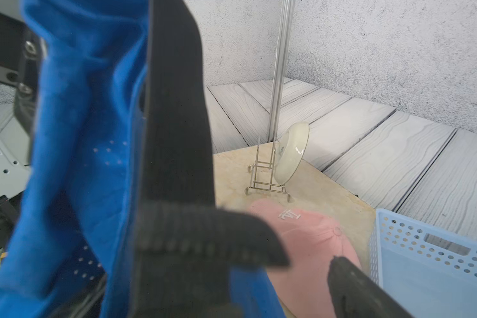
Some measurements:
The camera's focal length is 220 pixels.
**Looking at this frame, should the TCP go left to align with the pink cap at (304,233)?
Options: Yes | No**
No

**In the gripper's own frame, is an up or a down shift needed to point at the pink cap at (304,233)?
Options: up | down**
down

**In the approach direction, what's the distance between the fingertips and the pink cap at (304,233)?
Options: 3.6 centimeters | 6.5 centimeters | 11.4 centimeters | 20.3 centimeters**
20.3 centimeters

